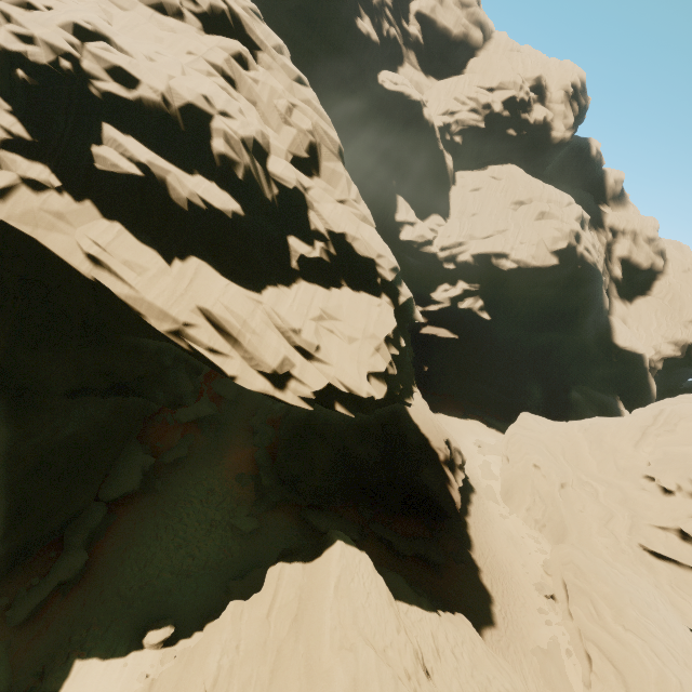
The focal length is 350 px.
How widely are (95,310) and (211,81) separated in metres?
11.6

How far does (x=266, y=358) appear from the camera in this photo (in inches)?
538

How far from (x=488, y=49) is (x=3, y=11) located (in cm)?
8445

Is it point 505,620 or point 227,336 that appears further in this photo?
point 505,620

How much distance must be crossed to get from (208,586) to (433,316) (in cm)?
5135

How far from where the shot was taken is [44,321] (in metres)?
15.0

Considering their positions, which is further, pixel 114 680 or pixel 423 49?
pixel 423 49

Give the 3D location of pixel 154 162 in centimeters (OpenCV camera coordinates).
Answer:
(-745, -711, 1343)

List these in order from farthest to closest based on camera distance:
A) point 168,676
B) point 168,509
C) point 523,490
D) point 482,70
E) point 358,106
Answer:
1. point 482,70
2. point 358,106
3. point 523,490
4. point 168,509
5. point 168,676

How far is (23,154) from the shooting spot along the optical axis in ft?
42.7

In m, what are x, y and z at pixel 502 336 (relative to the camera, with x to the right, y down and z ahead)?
(28.70, -1.69, 63.56)

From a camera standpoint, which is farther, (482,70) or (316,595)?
(482,70)

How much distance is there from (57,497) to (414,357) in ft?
165

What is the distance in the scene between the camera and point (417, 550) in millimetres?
26891

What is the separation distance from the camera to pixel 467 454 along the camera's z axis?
155 ft

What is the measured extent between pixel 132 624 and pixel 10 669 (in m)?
3.98

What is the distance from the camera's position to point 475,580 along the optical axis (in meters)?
27.8

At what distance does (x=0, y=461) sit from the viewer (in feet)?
43.8

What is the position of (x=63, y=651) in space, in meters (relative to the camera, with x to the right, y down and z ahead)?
(-11.33, 12.24, 13.86)

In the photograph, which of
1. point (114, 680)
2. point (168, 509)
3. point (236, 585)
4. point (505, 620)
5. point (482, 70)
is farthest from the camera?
point (482, 70)

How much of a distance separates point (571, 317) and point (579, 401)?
16.7m

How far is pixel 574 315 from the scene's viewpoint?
211 ft

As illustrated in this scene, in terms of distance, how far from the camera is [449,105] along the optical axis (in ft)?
203
